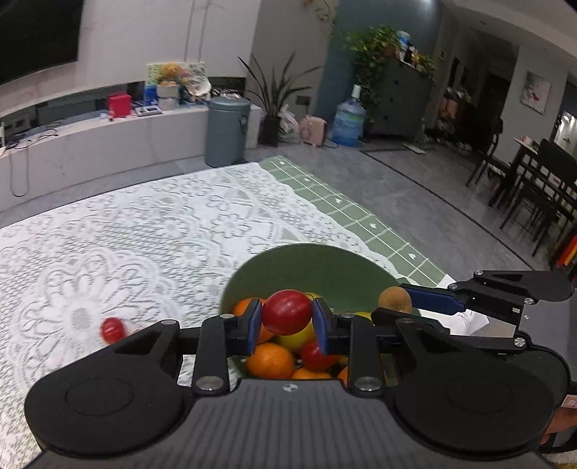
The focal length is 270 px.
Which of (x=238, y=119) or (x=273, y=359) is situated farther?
(x=238, y=119)

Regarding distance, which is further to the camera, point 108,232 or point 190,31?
point 190,31

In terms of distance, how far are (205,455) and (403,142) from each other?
3536 millimetres

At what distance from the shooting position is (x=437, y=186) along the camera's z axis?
6.736 ft

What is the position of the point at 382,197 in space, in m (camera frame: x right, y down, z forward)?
(0.584, -0.271, 1.612)

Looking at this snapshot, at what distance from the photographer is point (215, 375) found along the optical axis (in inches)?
2.46

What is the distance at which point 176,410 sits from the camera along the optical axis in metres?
0.05

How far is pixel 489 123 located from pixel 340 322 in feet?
18.11

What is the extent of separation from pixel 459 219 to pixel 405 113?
68.43 inches

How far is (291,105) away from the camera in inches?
83.81

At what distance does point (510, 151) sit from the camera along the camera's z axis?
7.233 ft

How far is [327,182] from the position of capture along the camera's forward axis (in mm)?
1628

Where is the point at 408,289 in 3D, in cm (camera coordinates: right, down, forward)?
(9.3, 3.8, 19.4)

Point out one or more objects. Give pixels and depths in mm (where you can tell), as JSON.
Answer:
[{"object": "red apple", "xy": [286, 312], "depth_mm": 145}, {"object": "small red fruit", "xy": [112, 328], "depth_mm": 226}, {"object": "green bowl", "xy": [324, 267], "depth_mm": 310}, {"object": "white lace tablecloth", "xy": [144, 235]}]

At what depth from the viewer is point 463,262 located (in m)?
1.23

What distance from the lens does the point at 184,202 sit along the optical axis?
46.2 cm

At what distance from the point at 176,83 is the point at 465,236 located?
6.730 ft

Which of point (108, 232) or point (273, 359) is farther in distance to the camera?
point (108, 232)
